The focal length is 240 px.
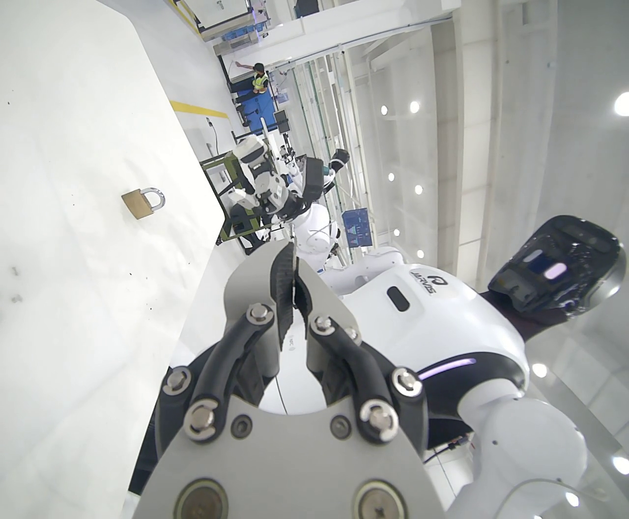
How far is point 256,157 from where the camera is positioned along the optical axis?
40.7 centimetres

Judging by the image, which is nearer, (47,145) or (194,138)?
(47,145)

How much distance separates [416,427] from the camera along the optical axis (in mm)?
61

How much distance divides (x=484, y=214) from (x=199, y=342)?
4.519m

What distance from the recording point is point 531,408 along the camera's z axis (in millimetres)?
277

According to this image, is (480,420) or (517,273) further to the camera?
(517,273)

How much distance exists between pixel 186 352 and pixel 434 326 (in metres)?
0.788

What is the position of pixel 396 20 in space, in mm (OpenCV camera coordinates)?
(1518, -3696, 3319)

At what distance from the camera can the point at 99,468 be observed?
0.216m

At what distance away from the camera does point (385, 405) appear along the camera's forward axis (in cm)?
6.0

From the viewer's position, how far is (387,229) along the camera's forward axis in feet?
19.945

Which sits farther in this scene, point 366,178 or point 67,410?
point 366,178

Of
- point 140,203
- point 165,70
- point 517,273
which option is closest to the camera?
point 140,203

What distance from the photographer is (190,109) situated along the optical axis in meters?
2.584

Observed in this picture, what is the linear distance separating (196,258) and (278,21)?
5866 mm

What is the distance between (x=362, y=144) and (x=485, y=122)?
2709 millimetres

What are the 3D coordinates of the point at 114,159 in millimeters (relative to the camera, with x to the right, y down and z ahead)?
(-310, -172, 380)

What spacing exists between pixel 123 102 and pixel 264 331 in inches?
23.48

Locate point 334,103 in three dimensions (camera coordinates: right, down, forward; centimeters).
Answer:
(85.4, -366.0, 531.1)

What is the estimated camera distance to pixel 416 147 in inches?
175.73

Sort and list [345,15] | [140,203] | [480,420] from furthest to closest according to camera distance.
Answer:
[345,15] → [140,203] → [480,420]

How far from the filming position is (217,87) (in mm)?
4156

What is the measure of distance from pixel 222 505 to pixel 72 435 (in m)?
0.284
